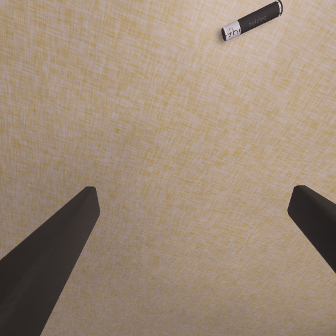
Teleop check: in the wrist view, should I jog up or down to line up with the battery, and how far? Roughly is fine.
9 centimeters up
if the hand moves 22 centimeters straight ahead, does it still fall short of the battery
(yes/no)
No
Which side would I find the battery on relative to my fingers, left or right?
Right
